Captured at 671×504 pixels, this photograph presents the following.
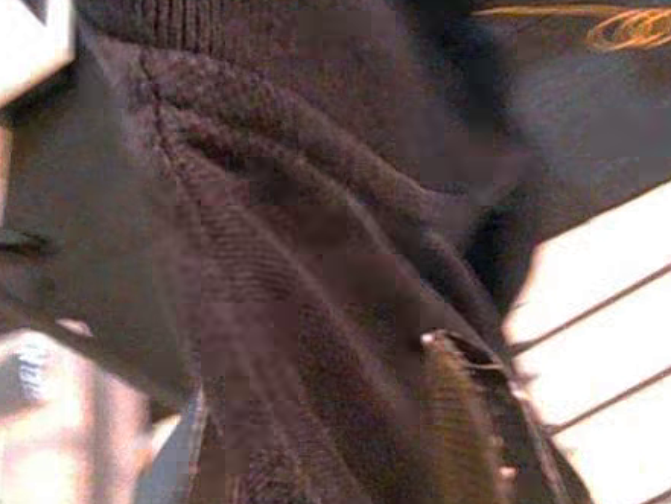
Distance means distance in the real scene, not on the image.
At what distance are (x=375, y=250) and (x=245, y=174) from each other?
0.030 meters

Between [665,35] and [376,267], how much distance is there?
46.72 inches

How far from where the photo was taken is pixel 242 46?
0.076 m

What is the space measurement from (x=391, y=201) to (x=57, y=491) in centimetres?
71.5

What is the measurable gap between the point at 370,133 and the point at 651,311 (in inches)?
33.86

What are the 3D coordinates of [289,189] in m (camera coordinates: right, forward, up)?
(-0.006, 0.082, 0.008)

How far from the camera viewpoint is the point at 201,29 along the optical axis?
0.072m

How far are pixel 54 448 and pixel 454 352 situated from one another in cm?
74.2

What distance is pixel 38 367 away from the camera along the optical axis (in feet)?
2.518

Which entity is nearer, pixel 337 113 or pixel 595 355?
pixel 337 113

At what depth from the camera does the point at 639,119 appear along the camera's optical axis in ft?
3.328

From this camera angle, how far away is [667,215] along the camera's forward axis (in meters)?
0.916

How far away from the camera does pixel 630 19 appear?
3.725 feet

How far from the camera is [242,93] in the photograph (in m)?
0.075

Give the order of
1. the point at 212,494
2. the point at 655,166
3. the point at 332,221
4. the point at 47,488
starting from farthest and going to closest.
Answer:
the point at 655,166, the point at 47,488, the point at 332,221, the point at 212,494

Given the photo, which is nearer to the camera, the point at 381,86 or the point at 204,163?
the point at 204,163

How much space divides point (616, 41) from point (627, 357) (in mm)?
589

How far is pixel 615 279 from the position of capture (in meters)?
0.896

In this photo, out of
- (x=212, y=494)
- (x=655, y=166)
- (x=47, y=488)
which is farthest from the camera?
(x=655, y=166)

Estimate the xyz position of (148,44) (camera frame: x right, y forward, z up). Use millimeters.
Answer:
(-21, 70, 23)

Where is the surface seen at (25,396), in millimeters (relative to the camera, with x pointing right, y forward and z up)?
(-389, 750, -181)

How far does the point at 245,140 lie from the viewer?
0.246 ft

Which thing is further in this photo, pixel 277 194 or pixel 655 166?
pixel 655 166
